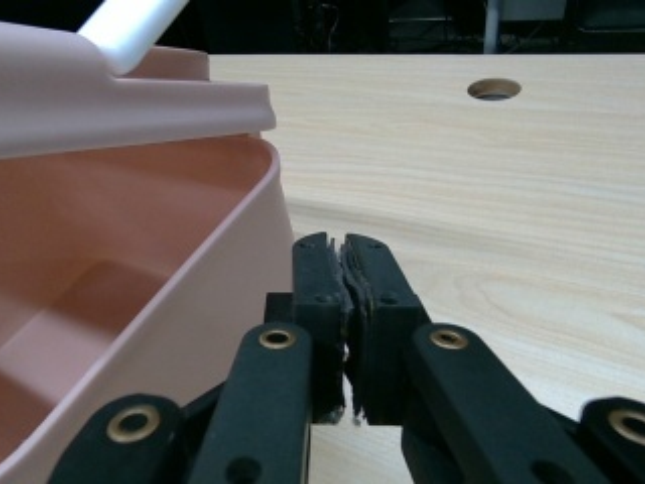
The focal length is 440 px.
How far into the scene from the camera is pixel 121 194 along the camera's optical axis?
11.44 inches

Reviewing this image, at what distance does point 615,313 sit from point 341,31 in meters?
2.00

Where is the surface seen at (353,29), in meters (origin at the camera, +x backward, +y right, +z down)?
(-1.964, 0.137, -0.953)

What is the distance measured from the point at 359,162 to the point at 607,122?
20.7 centimetres

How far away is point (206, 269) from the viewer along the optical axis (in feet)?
0.46

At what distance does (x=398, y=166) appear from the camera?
14.77 inches

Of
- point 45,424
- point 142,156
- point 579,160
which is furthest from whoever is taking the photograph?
point 579,160

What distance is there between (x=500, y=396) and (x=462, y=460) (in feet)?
0.03

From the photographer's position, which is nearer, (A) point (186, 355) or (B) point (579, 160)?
(A) point (186, 355)

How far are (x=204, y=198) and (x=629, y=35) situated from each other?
1145 mm

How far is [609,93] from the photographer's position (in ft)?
1.33

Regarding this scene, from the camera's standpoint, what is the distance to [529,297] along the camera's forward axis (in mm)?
261

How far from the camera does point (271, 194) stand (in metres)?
0.17

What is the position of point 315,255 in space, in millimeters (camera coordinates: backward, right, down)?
(-98, -2, 3)

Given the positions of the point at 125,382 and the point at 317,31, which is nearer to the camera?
the point at 125,382

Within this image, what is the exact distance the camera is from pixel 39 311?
307 millimetres

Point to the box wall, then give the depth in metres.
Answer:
[204, 303], 0.137 metres

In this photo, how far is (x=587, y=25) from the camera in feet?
3.38
